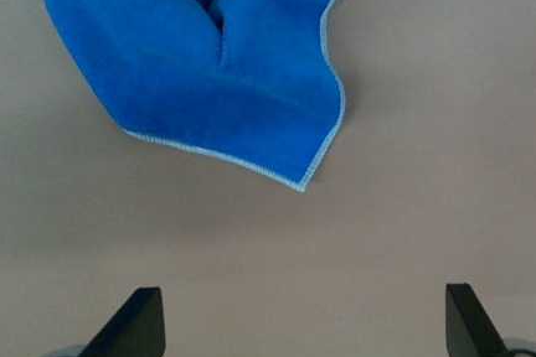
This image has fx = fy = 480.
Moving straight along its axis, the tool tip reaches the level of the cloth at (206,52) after 13.7 cm.
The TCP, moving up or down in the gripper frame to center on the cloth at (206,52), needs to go 8.4 cm up.
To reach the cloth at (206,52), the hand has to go left.
